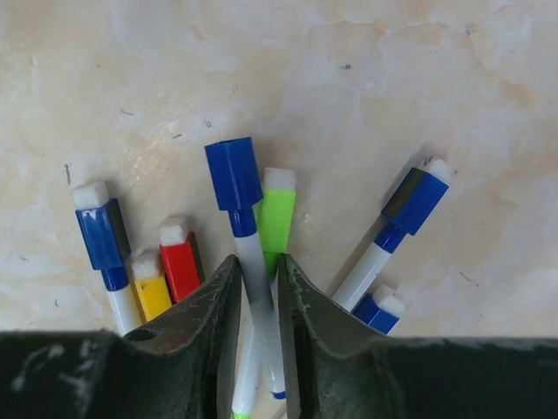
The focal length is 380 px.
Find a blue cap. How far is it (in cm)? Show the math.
Pixel: (232, 161)
Edges: (227, 141), (248, 234)
Size in the image = √((248 - 227)² + (234 - 141)²) = 95 px
Real size ≈ 3.3 cm
Distance from the camera = focal length · real size / size in the image = 380 · 3.3 / 95 = 13.2 cm
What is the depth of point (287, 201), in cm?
13.8
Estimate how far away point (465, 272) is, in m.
0.163
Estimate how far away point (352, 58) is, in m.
0.137
